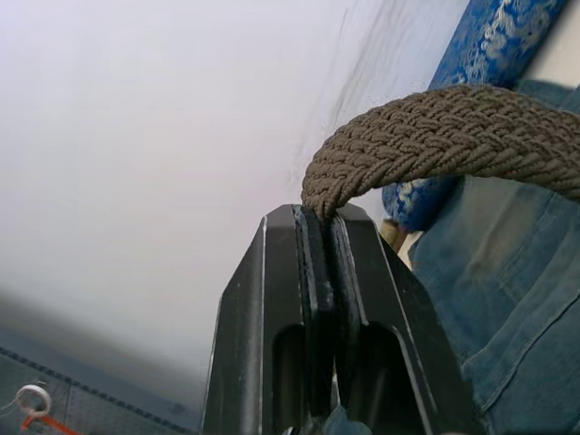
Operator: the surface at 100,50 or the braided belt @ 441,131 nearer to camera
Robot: braided belt @ 441,131
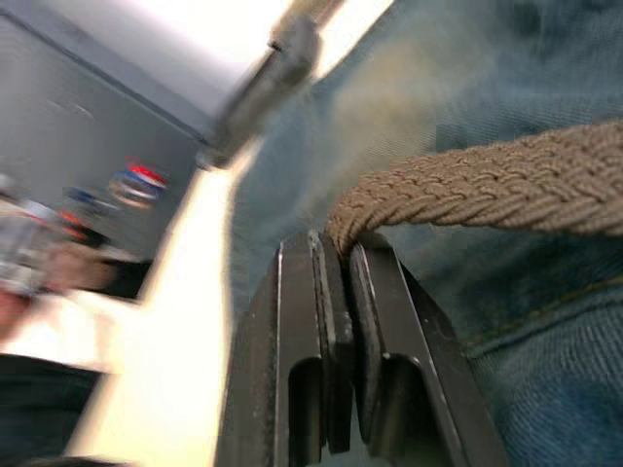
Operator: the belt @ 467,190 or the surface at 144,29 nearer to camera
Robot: belt @ 467,190
